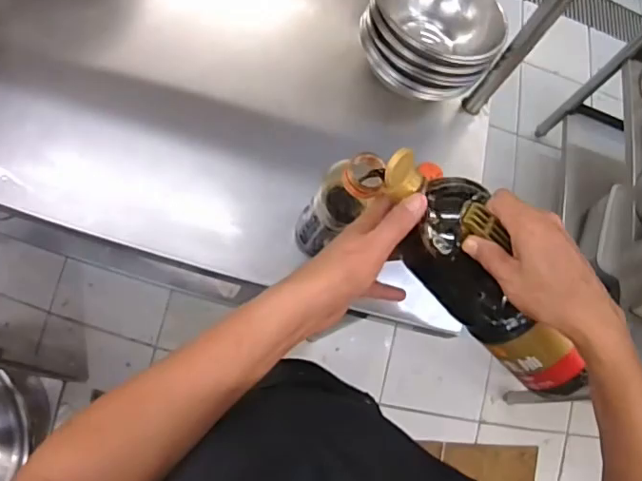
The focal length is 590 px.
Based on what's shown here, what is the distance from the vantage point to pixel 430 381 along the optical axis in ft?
5.259

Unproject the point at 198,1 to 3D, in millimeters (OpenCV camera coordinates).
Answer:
(-181, -353, 803)

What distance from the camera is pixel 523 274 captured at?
41.8cm

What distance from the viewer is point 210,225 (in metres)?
0.707

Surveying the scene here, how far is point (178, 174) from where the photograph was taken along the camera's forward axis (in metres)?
0.710

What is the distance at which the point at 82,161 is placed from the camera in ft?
2.265

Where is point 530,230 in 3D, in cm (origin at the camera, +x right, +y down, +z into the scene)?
(15.9, -0.5, 42.4)

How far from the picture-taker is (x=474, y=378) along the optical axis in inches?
63.95

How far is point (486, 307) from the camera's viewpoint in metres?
0.496

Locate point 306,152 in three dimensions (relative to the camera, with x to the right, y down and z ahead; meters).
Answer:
(-0.018, -0.115, 0.760)

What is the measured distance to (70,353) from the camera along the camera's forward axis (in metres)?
1.471

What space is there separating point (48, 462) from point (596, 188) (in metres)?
1.626

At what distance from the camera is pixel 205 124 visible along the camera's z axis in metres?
0.735

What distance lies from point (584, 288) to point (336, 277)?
0.189m

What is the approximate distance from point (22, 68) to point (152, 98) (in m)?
0.212
